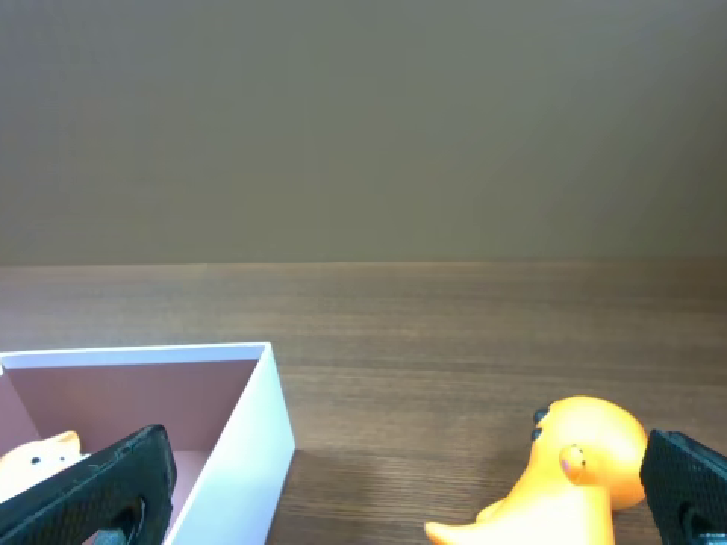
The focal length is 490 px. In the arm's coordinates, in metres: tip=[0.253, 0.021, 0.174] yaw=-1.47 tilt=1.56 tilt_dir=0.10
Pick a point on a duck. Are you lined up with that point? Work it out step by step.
Duck: pixel (32, 453)
Spot straight below the gripper: below the picture
Error right in the picture ≈ -0.252 m
Error up in the picture ≈ 0.153 m
Picture right, in the arm's axes = (cos(yaw), sin(yaw)) = (cos(-1.47), sin(-1.47)) = (0.101, -0.995)
Picture up, in the arm's axes = (-sin(yaw), cos(yaw)) = (0.995, 0.101)
Move = error right × picture right + error up × picture up = -0.252 × (0.101, -0.995) + 0.153 × (0.995, 0.101) = (0.127, 0.266) m
Target = tip + move = (0.253, 0.021) + (0.127, 0.266) = (0.380, 0.287) m
Distance to move = √(0.127² + 0.266²) = 0.295 m
Lined up (within 0.02 m)? 0.295 ≥ 0.02, so no
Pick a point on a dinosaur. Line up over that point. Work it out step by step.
Dinosaur: pixel (585, 453)
Spot straight below the gripper: below the picture
Error right in the picture ≈ 0.080 m
Error up in the picture ≈ 0.123 m
Picture right, in the arm's axes = (cos(yaw), sin(yaw)) = (cos(-1.47), sin(-1.47)) = (0.101, -0.995)
Picture up, in the arm's axes = (-sin(yaw), cos(yaw)) = (0.995, 0.101)
Move = error right × picture right + error up × picture up = 0.080 × (0.101, -0.995) + 0.123 × (0.995, 0.101) = (0.130, -0.067) m
Target = tip + move = (0.253, 0.021) + (0.130, -0.067) = (0.383, -0.046) m
Distance to move = √(0.130² + (-0.067)²) = 0.146 m
Already lined up (within 0.02 m)? 0.146 ≥ 0.02, so no
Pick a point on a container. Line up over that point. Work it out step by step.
Container: pixel (268, 432)
Spot straight below the gripper: below the picture
Error right in the picture ≈ -0.103 m
Error up in the picture ≈ 0.158 m
Picture right, in the arm's axes = (cos(yaw), sin(yaw)) = (cos(-1.47), sin(-1.47)) = (0.101, -0.995)
Picture up, in the arm's axes = (-sin(yaw), cos(yaw)) = (0.995, 0.101)
Move = error right × picture right + error up × picture up = -0.103 × (0.101, -0.995) + 0.158 × (0.995, 0.101) = (0.147, 0.118) m
Target = tip + move = (0.253, 0.021) + (0.147, 0.118) = (0.400, 0.139) m
Distance to move = √(0.147² + 0.118²) = 0.189 m
Already lined up (within 0.02 m)? 0.189 ≥ 0.02, so no
